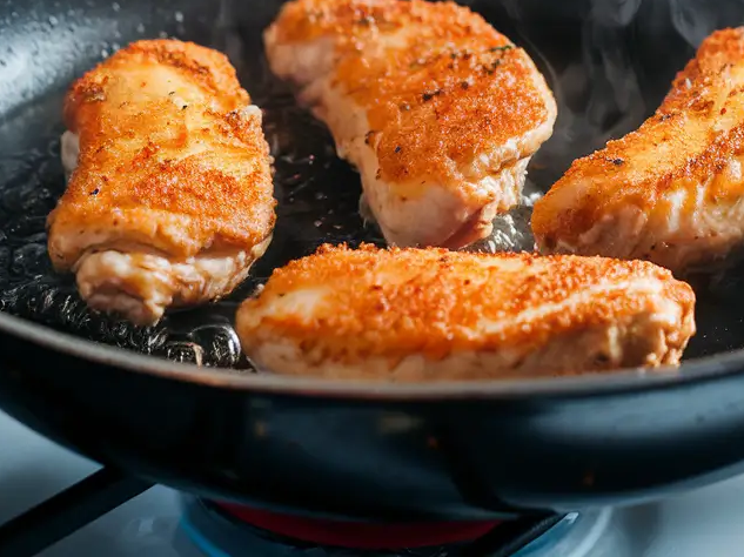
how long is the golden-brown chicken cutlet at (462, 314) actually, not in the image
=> 0.110 metres
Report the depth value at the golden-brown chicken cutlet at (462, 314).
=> 0.620 metres
